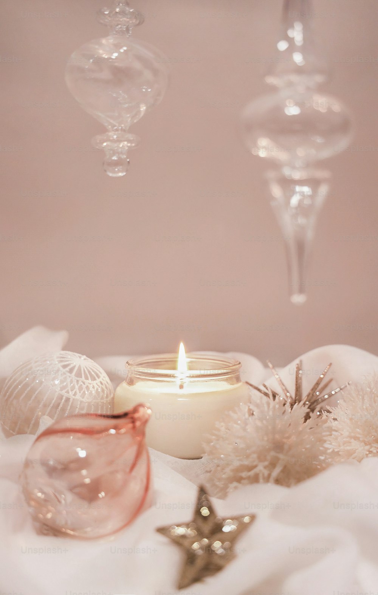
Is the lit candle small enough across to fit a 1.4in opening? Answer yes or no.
no
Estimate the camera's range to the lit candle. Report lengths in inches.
Its depth is about 21.0in.
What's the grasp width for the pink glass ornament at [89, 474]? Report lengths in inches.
2.5in wide.
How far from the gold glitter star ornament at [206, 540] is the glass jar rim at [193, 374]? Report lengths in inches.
Roughly 6.0in in a straight line.
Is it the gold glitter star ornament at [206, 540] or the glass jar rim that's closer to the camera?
I'd say the gold glitter star ornament.
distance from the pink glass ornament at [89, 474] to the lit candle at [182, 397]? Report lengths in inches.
About 5.1in, straight-line.
